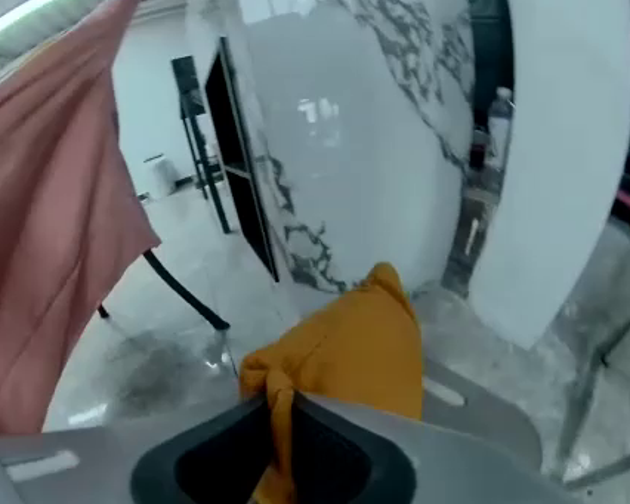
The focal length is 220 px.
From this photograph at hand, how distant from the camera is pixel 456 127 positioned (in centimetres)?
39.0

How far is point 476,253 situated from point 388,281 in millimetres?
493

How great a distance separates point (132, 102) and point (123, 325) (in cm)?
329.8

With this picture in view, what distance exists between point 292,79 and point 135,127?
3522mm

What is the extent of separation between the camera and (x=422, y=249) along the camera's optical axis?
1.639 ft

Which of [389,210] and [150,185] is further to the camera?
[150,185]

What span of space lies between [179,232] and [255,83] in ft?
4.365

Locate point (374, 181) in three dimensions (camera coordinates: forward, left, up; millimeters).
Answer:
(344, -93, 110)

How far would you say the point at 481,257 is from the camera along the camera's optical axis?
500mm

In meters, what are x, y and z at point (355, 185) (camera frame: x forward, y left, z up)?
(0.329, -0.060, 0.098)

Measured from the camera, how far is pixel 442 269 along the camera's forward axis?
60.8 cm

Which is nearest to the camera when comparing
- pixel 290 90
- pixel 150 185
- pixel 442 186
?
pixel 290 90

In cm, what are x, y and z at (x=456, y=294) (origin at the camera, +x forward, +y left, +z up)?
(59.2, -40.6, -11.1)

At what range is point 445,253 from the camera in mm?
573

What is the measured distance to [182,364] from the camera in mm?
465

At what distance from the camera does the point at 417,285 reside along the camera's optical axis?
0.569 meters

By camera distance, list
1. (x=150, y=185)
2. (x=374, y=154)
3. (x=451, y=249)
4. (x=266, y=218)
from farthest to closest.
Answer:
(x=150, y=185), (x=451, y=249), (x=266, y=218), (x=374, y=154)

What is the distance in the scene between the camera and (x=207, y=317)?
542 millimetres

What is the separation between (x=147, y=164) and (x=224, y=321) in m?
2.901

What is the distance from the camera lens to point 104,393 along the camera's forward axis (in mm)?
364

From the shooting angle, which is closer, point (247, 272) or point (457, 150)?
point (457, 150)

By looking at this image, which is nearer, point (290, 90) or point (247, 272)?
point (290, 90)

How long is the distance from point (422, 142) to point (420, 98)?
7.3 centimetres
